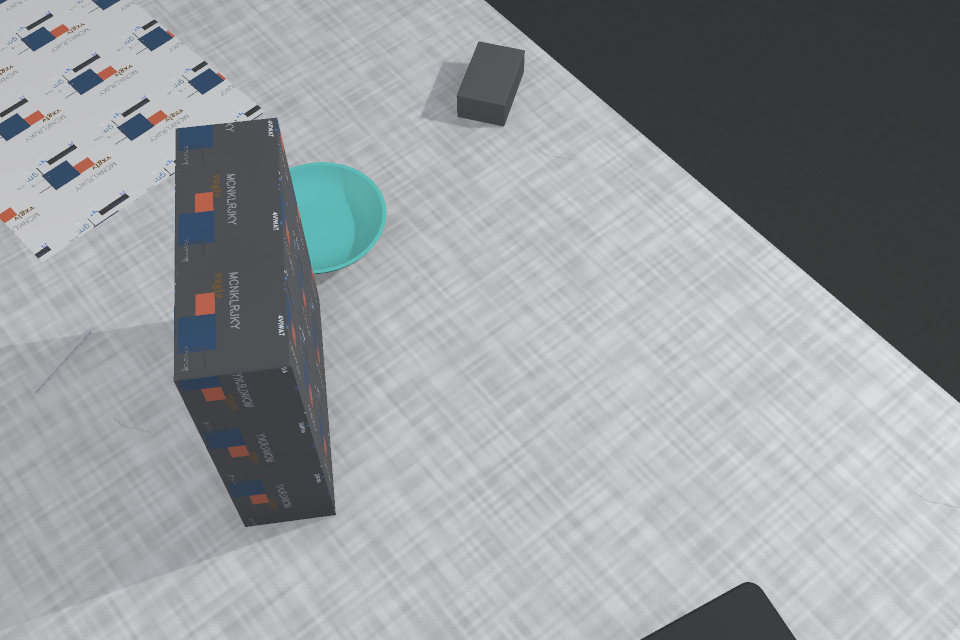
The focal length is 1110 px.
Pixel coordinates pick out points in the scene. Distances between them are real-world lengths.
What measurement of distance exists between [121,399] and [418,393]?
202 mm

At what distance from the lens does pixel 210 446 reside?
0.607 metres

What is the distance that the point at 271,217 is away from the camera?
59.7 cm

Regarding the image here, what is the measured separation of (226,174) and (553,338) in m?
0.270

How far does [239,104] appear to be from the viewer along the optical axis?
90.0cm

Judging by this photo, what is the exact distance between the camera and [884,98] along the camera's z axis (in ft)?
7.006

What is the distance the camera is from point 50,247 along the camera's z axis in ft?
2.704

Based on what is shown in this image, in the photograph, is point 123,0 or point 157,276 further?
point 123,0

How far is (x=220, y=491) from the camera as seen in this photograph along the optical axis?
2.361ft

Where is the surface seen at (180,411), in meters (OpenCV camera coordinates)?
(-0.202, 0.062, 0.751)

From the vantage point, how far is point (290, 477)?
0.654 meters

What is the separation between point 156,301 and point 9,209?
15.0cm

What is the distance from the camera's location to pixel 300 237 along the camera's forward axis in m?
0.697

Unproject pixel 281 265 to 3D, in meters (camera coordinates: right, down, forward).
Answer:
(-0.104, -0.028, 0.580)

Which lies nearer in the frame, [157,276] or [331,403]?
[331,403]

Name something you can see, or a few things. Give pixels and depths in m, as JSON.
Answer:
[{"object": "box", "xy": [250, 322], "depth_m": 0.562}]

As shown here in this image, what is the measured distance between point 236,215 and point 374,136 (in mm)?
300

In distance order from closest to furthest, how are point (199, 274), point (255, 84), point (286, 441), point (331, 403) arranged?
point (199, 274) < point (286, 441) < point (331, 403) < point (255, 84)
